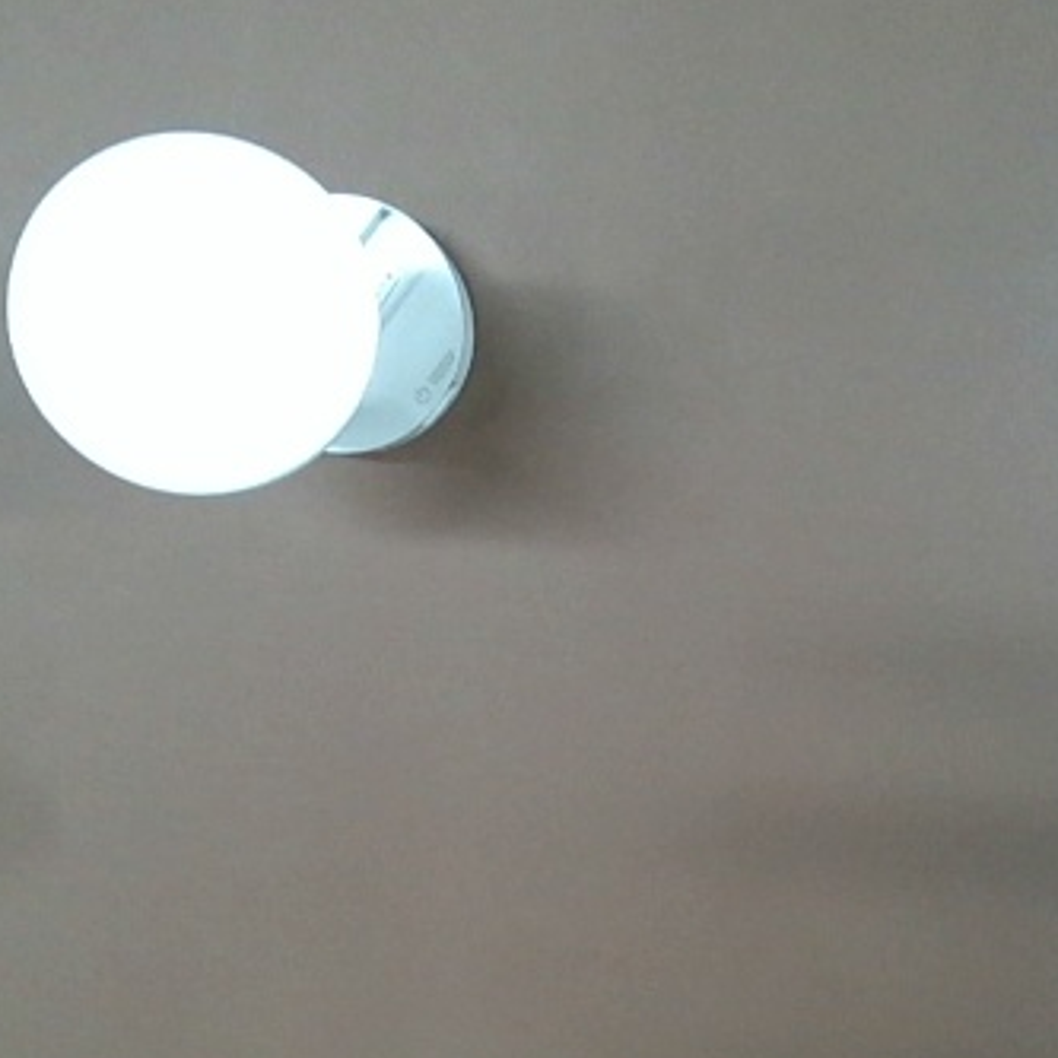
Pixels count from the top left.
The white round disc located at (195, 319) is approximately 0.12 metres in width.
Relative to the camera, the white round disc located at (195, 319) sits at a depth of 0.39 metres.
